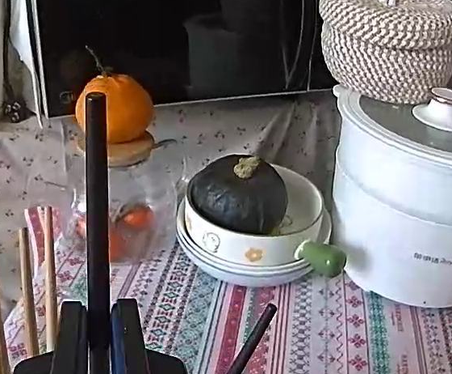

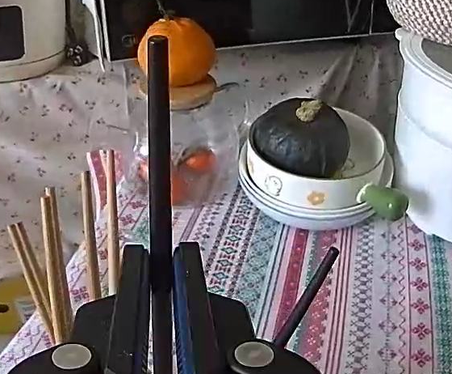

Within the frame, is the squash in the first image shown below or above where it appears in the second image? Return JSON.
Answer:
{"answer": "below"}
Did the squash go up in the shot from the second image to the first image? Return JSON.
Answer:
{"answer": "no"}
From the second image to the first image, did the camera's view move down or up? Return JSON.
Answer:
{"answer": "up"}
